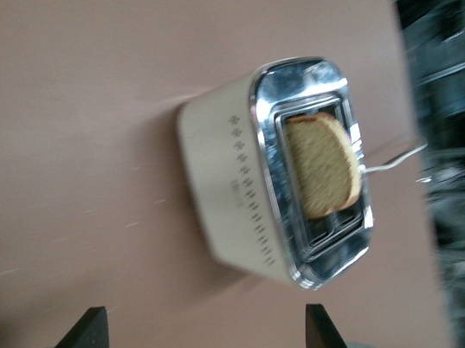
(1) Check the length of the bread at [323, 155]. (Unit: mm) Roughly is fine.
Solution: 98 mm
(2) Looking at the picture, what's the actual width of the bread at [323, 155] (mm)? Roughly is fine.
Solution: 62 mm
(3) I want to know how far the bread at [323, 155] is from the camera. (Unit: mm) Roughly is fine.
Solution: 329 mm
